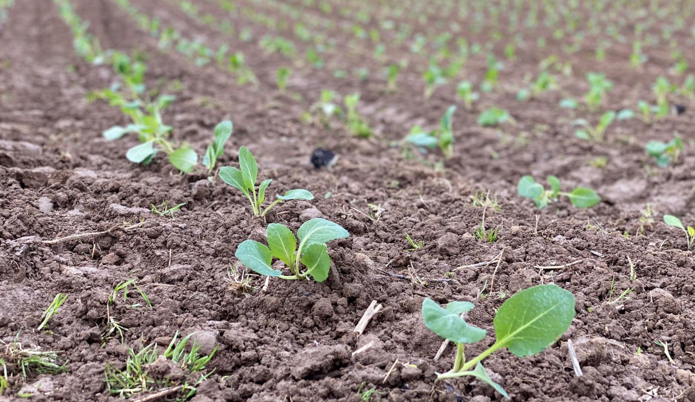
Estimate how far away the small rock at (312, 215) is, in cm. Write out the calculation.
Edges: (299, 218), (322, 212)
Actual span ≈ 10.1 cm
Span in pixels = sqrt((322 - 299)^2 + (218 - 212)^2) = 24 px
Focal length ≈ 540 px
Depth = focal length * actual span / span in pixels = 540 * 10.1 / 24 = 227.2 cm
